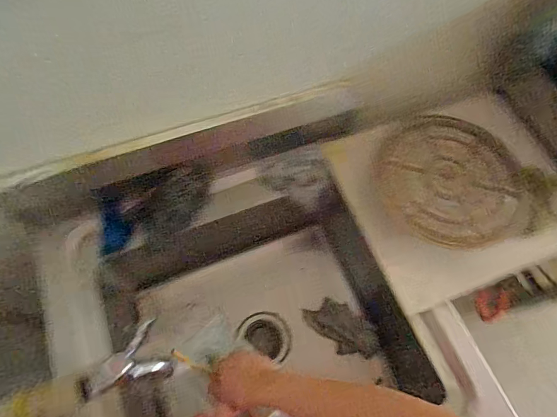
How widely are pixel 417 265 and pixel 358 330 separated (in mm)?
242

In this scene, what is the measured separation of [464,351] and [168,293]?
1.749 feet

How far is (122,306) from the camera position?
0.659 meters

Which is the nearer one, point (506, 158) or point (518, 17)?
point (506, 158)

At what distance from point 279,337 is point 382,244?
1.094ft

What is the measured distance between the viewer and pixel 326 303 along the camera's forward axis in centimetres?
78.8

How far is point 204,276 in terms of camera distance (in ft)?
2.451

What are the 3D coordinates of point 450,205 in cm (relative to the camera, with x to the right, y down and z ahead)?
(27.1, -0.4, 55.8)

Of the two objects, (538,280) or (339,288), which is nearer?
(339,288)

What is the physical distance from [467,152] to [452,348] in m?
0.323

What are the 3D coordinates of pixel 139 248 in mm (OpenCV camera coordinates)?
(-258, 75, 677)

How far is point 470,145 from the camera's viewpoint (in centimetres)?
60.9

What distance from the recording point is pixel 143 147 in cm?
66.2

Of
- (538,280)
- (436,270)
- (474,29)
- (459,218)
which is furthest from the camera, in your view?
(538,280)

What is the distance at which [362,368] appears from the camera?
751mm

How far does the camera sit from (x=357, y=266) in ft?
2.611

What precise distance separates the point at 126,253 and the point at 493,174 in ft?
2.122

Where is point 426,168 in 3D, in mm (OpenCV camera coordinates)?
(248, -67, 595)

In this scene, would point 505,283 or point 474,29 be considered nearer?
point 474,29

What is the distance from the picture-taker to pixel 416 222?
1.799 ft

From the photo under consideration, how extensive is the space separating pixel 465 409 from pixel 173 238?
0.571 meters

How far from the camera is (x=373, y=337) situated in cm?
75.4

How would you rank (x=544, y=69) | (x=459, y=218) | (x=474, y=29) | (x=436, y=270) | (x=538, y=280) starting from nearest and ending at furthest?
(x=459, y=218) < (x=436, y=270) < (x=544, y=69) < (x=474, y=29) < (x=538, y=280)
